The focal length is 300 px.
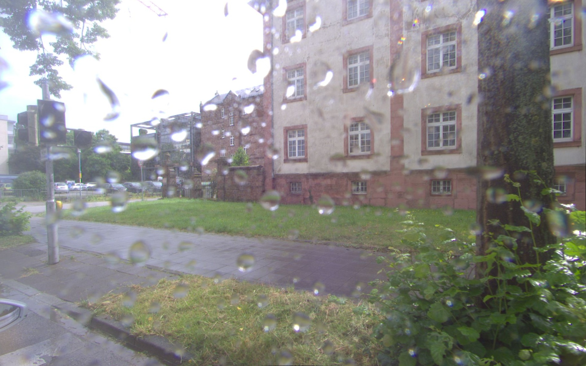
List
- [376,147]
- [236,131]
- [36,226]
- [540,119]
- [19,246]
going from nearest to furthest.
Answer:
[540,119], [19,246], [36,226], [376,147], [236,131]

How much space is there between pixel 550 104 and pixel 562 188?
0.49 meters

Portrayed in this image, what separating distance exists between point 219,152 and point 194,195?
43745mm

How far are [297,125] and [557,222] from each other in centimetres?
1578

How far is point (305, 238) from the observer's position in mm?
6999

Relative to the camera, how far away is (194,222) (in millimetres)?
9204

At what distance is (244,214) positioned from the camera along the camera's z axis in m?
11.3

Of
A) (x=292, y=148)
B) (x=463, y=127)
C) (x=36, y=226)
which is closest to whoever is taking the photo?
(x=36, y=226)

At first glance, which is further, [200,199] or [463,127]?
[200,199]

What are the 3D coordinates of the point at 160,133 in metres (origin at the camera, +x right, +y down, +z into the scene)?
(-33.85, -13.44, 76.37)

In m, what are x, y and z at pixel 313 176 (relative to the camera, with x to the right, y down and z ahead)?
(1.13, -0.65, 16.42)

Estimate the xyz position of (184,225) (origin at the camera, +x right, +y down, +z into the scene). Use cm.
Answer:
(-330, 106, 908)

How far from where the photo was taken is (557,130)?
1.75 meters

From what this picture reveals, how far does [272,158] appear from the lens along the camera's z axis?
58.9ft

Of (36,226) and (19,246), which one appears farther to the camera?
(36,226)

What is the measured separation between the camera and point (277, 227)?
26.7ft

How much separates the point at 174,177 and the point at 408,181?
17.4 metres

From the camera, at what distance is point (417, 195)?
13637 mm

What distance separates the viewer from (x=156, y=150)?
76311 millimetres

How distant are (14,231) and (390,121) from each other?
1426 centimetres

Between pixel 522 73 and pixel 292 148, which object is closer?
pixel 522 73

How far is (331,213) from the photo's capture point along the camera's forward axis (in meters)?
10.9

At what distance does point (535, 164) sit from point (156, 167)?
273ft
